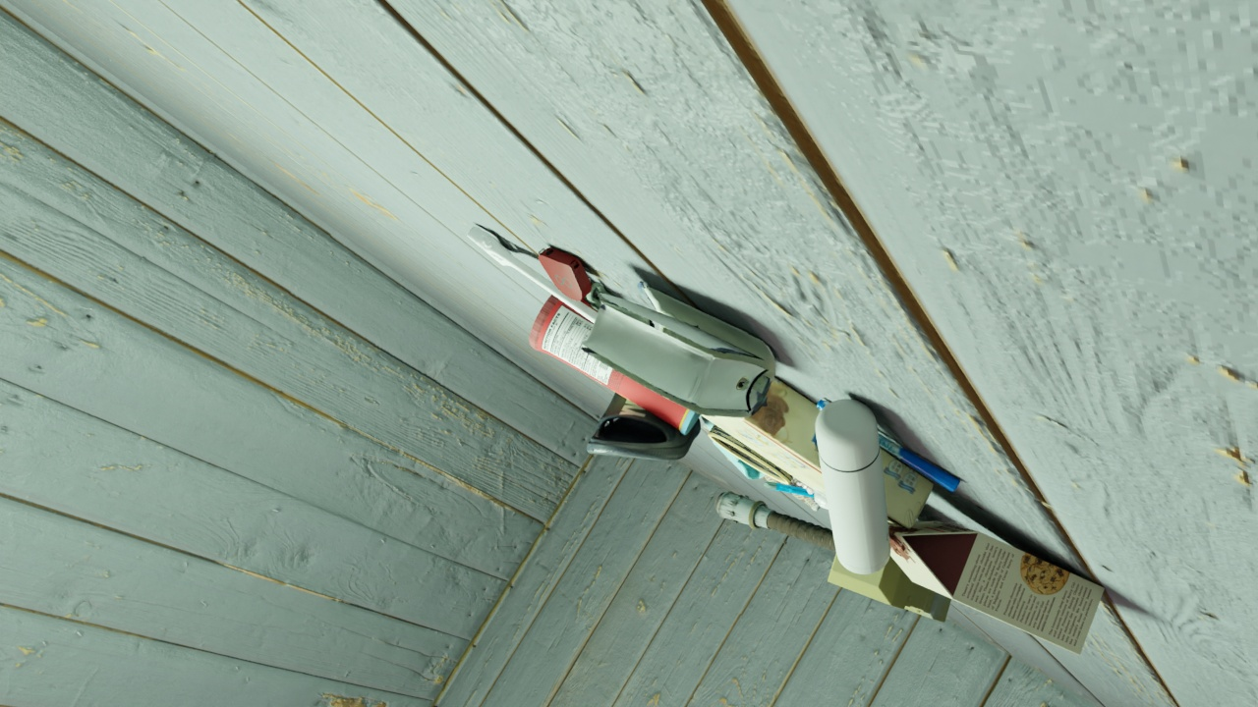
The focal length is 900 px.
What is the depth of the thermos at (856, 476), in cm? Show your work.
Opposite edges: (842, 399), (865, 575)
Physical span across the line of sight ≈ 16.1 cm
Apparent span = sqrt((865 - 842)^2 + (575 - 399)^2) = 177 px
Distance from the camera = focal length * physical span / apparent span = 900 * 16.1 / 177 = 81.9 cm
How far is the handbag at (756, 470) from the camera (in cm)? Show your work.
Opposite edges: (704, 426), (823, 505)
Physical span across the line of sight ≈ 21.2 cm
Apparent span = sqrt((823 - 704)^2 + (505 - 426)^2) = 143 px
Distance from the camera = focal length * physical span / apparent span = 900 * 21.2 / 143 = 133.4 cm
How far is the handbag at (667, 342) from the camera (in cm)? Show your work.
Opposite edges: (589, 296), (771, 385)
Physical span across the line of sight ≈ 18.3 cm
Apparent span = sqrt((771 - 589)^2 + (385 - 296)^2) = 203 px
Distance from the camera = focal length * physical span / apparent span = 900 * 18.3 / 203 = 81.1 cm
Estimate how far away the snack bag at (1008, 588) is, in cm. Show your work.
Opposite edges: (891, 531), (1093, 620)
Physical span across the line of sight ≈ 22.2 cm
Apparent span = sqrt((1093 - 891)^2 + (620 - 531)^2) = 221 px
Distance from the camera = focal length * physical span / apparent span = 900 * 22.2 / 221 = 90.4 cm
